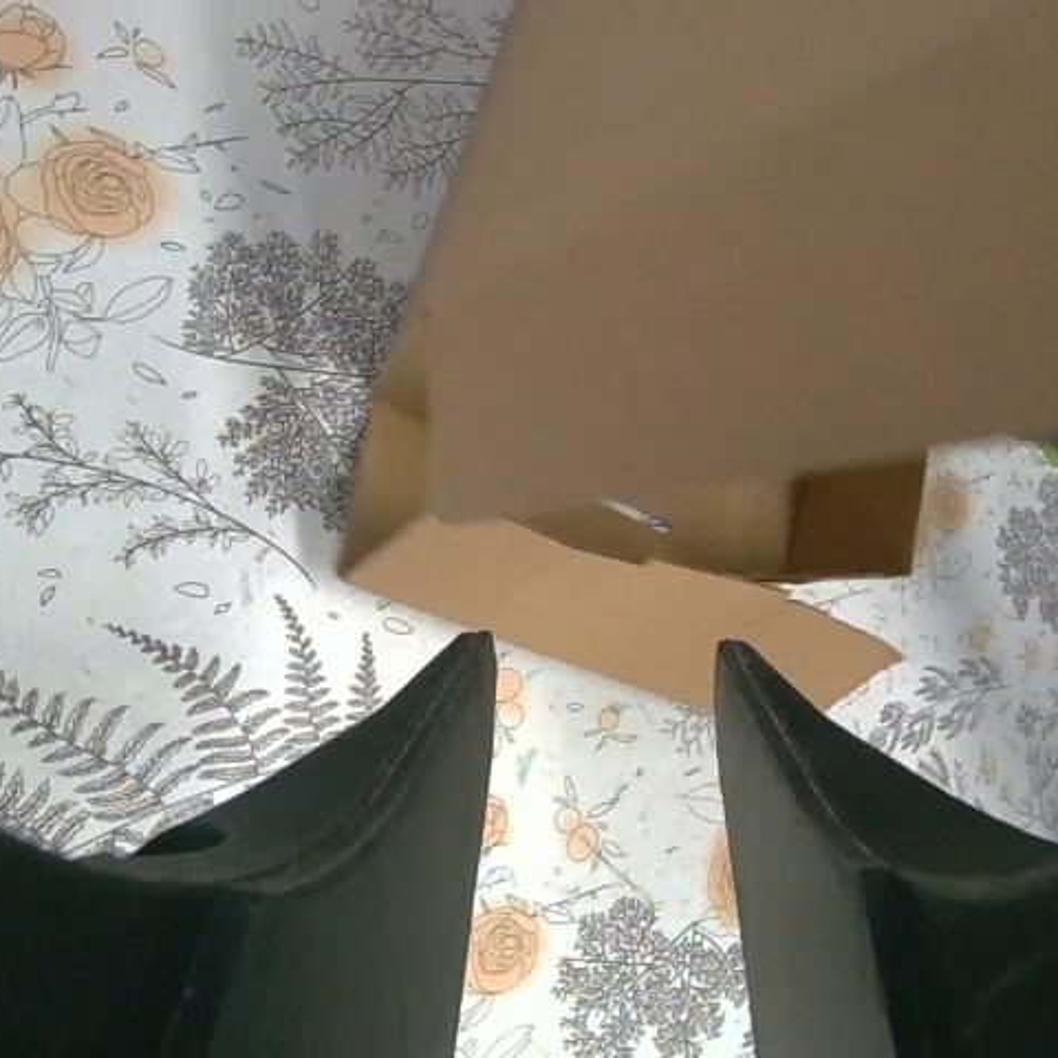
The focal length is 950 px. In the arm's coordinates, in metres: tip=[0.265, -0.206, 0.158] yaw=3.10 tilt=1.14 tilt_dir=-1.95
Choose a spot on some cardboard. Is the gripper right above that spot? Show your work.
Cardboard: pixel (609, 594)
Spot straight below the gripper: (306, 672)
Gap right in the picture ≈ 0.064 m
Gap up in the picture ≈ 0.022 m
Picture right, in the arm's axes = (cos(yaw), sin(yaw)) = (cos(3.10), sin(3.10)) = (-0.999, 0.042)
Picture up, in the arm's axes = (-sin(yaw), cos(yaw)) = (-0.042, -0.999)
Move = gap right * picture right + gap up * picture up = 0.064 * (-0.999, 0.042) + 0.022 * (-0.042, -0.999) = (-0.065, -0.019) m
New position = tip + move = (0.265, -0.206) + (-0.065, -0.019) = (0.200, -0.225) m
Length of the move = sqrt((-0.065)^2 + (-0.019)^2) = 0.068 m
Lined up (within 0.02 m)? 0.068 >= 0.02, so no
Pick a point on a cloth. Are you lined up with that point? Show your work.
Cloth: pixel (65, 210)
Spot straight below the gripper: (306, 672)
Gap right in the picture ≈ -0.071 m
Gap up in the picture ≈ 0.118 m
Picture right, in the arm's axes = (cos(yaw), sin(yaw)) = (cos(3.10), sin(3.10)) = (-0.999, 0.042)
Picture up, in the arm's axes = (-sin(yaw), cos(yaw)) = (-0.042, -0.999)
Move = gap right * picture right + gap up * picture up = -0.071 * (-0.999, 0.042) + 0.118 * (-0.042, -0.999) = (0.066, -0.121) m
New position = tip + move = (0.265, -0.206) + (0.066, -0.121) = (0.331, -0.327) m
Length of the move = sqrt(0.066^2 + (-0.121)^2) = 0.138 m
Lined up (within 0.02 m)? 0.138 >= 0.02, so no
